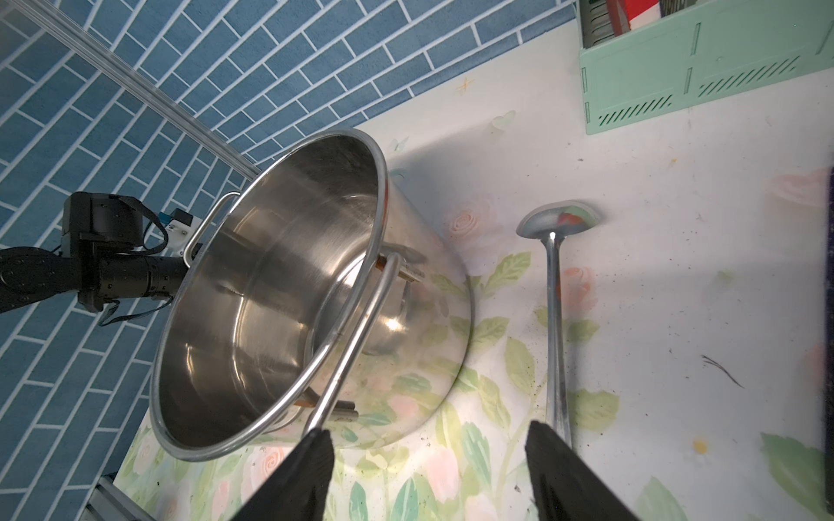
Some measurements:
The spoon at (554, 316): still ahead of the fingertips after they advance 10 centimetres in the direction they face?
Yep
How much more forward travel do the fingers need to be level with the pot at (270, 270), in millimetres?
271 millimetres
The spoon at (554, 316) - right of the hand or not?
Yep
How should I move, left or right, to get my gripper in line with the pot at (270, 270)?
Left
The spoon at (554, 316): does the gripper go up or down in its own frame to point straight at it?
Down
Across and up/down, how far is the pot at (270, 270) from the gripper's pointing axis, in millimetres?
195 millimetres left; 80 millimetres down
